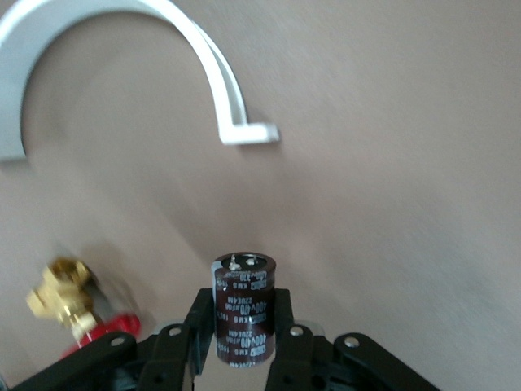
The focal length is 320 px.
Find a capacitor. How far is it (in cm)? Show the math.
Location: (242, 274)
Endpoints: (243, 252), (243, 366)
Size in pixels = 366 - 252 = 114 px
Physical size: about 5.2 cm
Depth = focal length * physical size / size in pixels = 320 * 5.2 / 114 = 14.6 cm
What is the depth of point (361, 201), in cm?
18.1
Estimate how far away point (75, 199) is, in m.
0.214
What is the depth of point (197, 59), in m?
0.183
